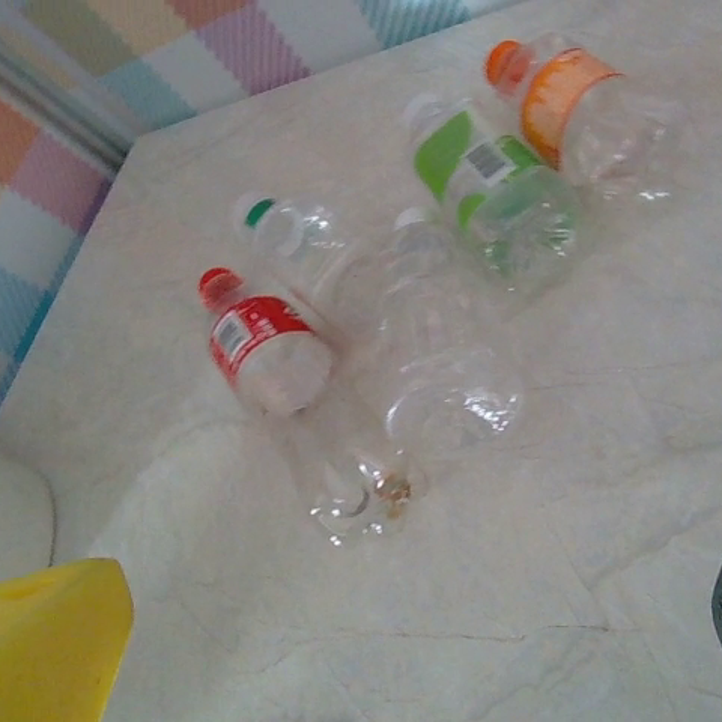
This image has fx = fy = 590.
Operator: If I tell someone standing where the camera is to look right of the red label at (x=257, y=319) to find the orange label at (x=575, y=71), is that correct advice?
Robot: yes
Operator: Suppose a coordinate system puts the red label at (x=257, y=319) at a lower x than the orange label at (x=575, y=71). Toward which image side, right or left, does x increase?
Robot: right
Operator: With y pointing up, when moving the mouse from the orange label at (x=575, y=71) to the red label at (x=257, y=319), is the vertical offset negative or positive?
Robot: negative
